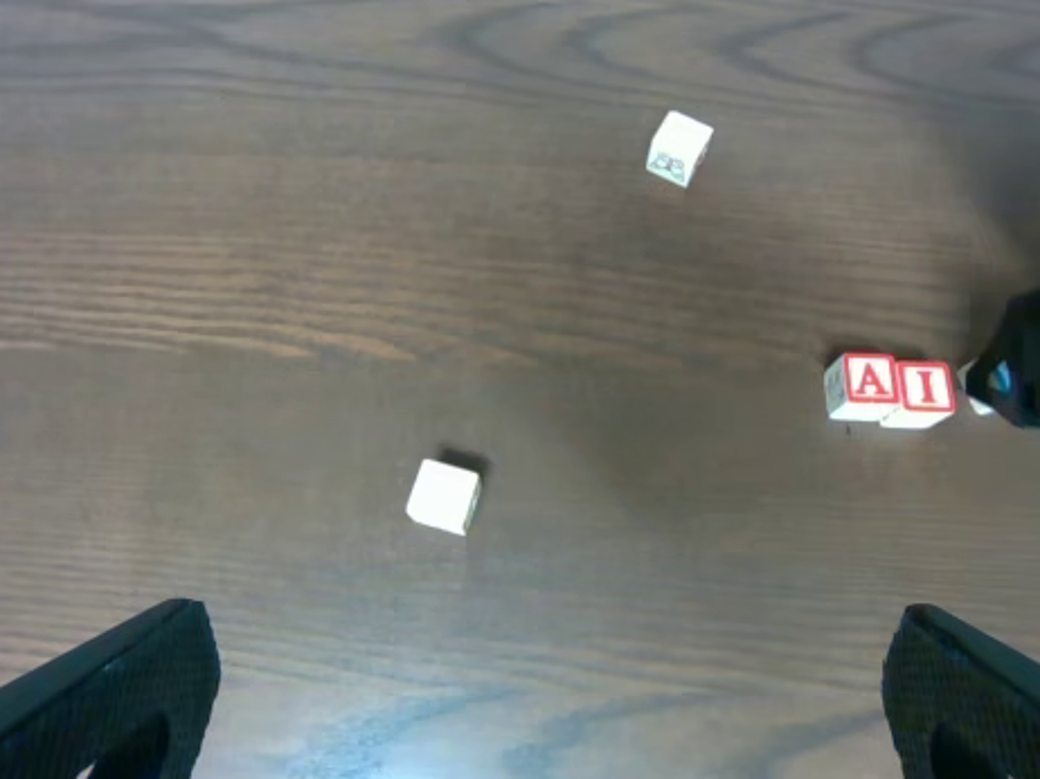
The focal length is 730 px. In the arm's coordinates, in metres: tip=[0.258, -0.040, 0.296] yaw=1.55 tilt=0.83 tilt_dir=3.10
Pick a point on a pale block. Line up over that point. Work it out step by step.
Pale block: pixel (451, 485)
Spot straight below the gripper: (523, 659)
Offset right in the picture: about -0.040 m
Offset up in the picture: about 0.085 m
Picture right, in the arm's axes = (cos(yaw), sin(yaw)) = (cos(1.55), sin(1.55)) = (0.021, 1.000)
Picture up, in the arm's axes = (-sin(yaw), cos(yaw)) = (-1.000, 0.021)
Move = offset right * picture right + offset up * picture up = -0.040 * (0.021, 1.000) + 0.085 * (-1.000, 0.021) = (-0.086, -0.038) m
Target = tip + move = (0.258, -0.040) + (-0.086, -0.038) = (0.172, -0.078) m
Distance to move = sqrt((-0.086)^2 + (-0.038)^2) = 0.094 m
Lined up to begin with (within 0.02 m)? 0.094 >= 0.02, so no
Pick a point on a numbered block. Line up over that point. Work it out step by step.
Numbered block: pixel (926, 377)
Spot straight below the gripper: (523, 659)
Offset right in the picture: about 0.221 m
Offset up in the picture: about 0.149 m
Picture right, in the arm's axes = (cos(yaw), sin(yaw)) = (cos(1.55), sin(1.55)) = (0.021, 1.000)
Picture up, in the arm's axes = (-sin(yaw), cos(yaw)) = (-1.000, 0.021)
Move = offset right * picture right + offset up * picture up = 0.221 * (0.021, 1.000) + 0.149 * (-1.000, 0.021) = (-0.144, 0.224) m
Target = tip + move = (0.258, -0.040) + (-0.144, 0.224) = (0.114, 0.184) m
Distance to move = sqrt((-0.144)^2 + 0.224^2) = 0.266 m
Lined up to begin with (within 0.02 m)? 0.266 >= 0.02, so no
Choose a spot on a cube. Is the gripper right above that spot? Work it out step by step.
Cube: pixel (861, 379)
Spot straight below the gripper: (523, 659)
Offset right in the picture: about 0.184 m
Offset up in the picture: about 0.147 m
Picture right, in the arm's axes = (cos(yaw), sin(yaw)) = (cos(1.55), sin(1.55)) = (0.021, 1.000)
Picture up, in the arm's axes = (-sin(yaw), cos(yaw)) = (-1.000, 0.021)
Move = offset right * picture right + offset up * picture up = 0.184 * (0.021, 1.000) + 0.147 * (-1.000, 0.021) = (-0.143, 0.187) m
Target = tip + move = (0.258, -0.040) + (-0.143, 0.187) = (0.115, 0.147) m
Distance to move = sqrt((-0.143)^2 + 0.187^2) = 0.235 m
Lined up (within 0.02 m)? 0.235 >= 0.02, so no
